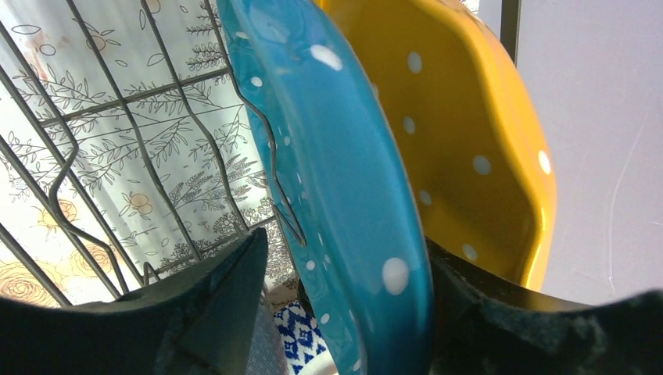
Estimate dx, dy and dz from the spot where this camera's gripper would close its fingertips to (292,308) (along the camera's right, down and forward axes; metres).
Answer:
(-0.036, 0.082, 0.140)

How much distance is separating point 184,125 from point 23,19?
3.49 inches

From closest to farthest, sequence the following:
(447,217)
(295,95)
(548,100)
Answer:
(295,95), (447,217), (548,100)

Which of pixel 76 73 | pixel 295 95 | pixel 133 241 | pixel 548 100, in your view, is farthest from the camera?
pixel 548 100

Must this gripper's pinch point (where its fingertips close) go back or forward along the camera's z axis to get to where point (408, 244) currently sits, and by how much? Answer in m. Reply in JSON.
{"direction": "back", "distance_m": 0.070}

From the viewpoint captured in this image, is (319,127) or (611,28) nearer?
(319,127)

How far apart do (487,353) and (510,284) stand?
2.5 centimetres

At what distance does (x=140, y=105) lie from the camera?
0.205 meters

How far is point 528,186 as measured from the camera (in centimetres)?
8.8

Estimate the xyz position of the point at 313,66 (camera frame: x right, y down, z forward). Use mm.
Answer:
(-5, -27, 74)

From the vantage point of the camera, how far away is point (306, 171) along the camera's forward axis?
77 mm

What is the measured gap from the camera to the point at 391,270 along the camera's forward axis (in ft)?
0.259

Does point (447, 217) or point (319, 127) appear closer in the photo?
point (319, 127)

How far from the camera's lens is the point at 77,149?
197 mm

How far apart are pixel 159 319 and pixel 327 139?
0.048 m

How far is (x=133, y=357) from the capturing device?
57mm

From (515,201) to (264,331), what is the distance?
7.38 inches

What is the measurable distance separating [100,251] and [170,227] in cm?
4.6

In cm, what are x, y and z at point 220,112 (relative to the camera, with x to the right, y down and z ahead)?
(-7.7, -5.4, 22.8)

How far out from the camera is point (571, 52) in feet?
0.874

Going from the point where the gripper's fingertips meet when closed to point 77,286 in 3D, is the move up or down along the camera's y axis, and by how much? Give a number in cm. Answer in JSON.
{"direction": "down", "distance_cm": 4.7}

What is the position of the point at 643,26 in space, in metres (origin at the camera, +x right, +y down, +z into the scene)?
(0.207, -0.111, 0.225)

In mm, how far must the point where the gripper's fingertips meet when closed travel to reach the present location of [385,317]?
71

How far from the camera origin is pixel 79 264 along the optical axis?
22.4cm

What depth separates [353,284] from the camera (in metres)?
0.078

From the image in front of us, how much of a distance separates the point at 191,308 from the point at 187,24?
0.609ft

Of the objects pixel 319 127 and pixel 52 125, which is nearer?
pixel 319 127
